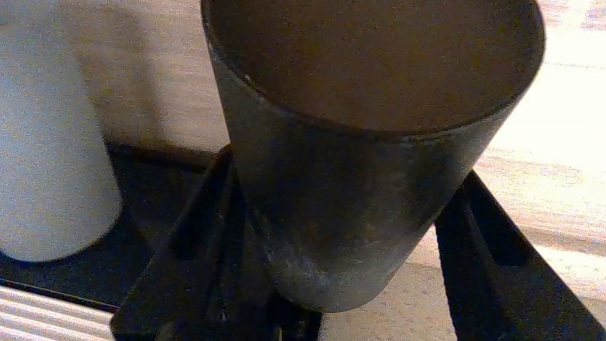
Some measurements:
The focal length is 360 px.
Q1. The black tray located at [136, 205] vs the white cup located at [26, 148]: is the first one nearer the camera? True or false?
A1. False

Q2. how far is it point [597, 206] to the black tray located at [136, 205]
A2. Around 11.3in

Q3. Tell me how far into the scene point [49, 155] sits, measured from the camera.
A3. Around 5.8in

